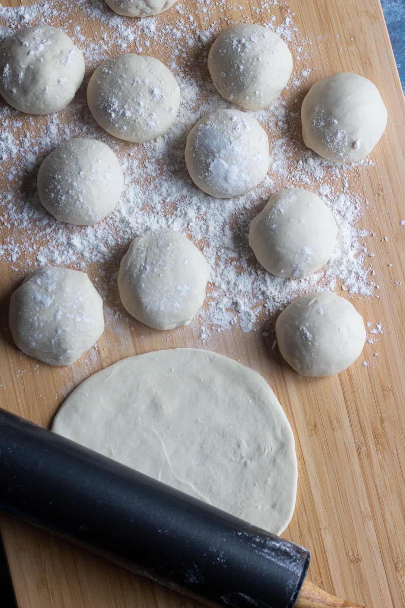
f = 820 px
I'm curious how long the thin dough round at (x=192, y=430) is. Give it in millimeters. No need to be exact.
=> around 150 millimeters
